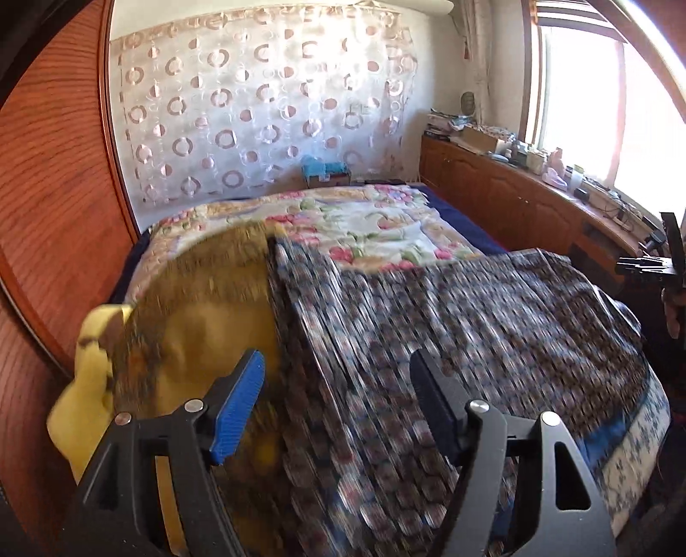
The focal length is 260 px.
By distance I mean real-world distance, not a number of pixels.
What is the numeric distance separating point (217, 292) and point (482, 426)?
0.207 metres

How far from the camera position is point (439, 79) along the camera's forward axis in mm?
1523

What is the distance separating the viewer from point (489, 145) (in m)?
1.324

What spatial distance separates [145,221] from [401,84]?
218.4 cm

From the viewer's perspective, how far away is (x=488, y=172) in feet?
4.466

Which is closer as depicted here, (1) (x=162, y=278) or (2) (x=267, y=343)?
(2) (x=267, y=343)

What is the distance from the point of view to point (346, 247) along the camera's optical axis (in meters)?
0.874

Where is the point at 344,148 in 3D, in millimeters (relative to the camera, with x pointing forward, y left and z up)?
(1764, -59, 1028)

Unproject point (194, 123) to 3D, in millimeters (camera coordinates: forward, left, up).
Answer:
(1308, 938, 1089)

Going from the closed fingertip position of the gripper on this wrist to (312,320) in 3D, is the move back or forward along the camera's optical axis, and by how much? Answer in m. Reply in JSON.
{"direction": "forward", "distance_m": 0.047}

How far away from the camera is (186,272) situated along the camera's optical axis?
225mm

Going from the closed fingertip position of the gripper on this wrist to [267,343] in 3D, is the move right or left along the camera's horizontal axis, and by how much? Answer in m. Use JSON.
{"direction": "left", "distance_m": 0.047}

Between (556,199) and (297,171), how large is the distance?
5.517 ft

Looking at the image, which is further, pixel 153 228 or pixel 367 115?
pixel 367 115

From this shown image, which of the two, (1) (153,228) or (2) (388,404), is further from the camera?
(1) (153,228)

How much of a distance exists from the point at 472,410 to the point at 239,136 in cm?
189.9

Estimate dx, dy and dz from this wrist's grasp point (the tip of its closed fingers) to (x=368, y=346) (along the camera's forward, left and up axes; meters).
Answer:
(0.110, -0.029, -0.019)

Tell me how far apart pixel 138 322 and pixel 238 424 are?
0.640 feet

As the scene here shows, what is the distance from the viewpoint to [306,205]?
1130 mm

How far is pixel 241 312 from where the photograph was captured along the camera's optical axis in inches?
7.66

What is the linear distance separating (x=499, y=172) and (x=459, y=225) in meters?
0.655

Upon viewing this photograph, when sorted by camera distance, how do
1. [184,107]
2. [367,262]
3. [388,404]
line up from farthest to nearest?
[184,107] > [367,262] > [388,404]

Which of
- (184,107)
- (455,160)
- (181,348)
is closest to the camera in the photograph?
(181,348)

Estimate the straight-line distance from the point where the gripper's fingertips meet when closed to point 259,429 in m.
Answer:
0.063

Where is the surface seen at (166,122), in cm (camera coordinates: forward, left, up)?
(122.2, 112.2, 109.8)

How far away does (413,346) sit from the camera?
241 mm

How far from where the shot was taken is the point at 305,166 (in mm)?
1739
